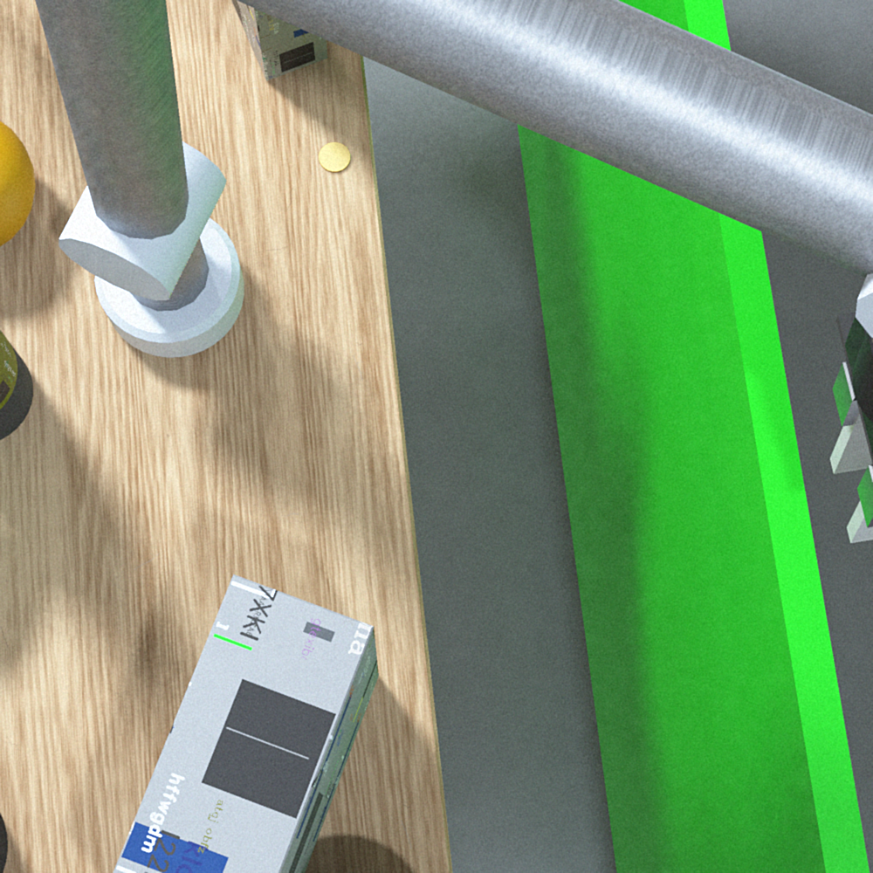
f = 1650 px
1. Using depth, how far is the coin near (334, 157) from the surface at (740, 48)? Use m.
Approx. 0.862 m
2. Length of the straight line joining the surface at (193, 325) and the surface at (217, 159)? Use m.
Approx. 0.117 m
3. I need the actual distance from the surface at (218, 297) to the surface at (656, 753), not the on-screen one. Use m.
Approx. 0.517 m
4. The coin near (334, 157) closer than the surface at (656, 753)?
Yes
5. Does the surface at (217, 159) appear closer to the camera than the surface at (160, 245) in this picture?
No
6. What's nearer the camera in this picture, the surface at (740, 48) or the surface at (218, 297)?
The surface at (218, 297)
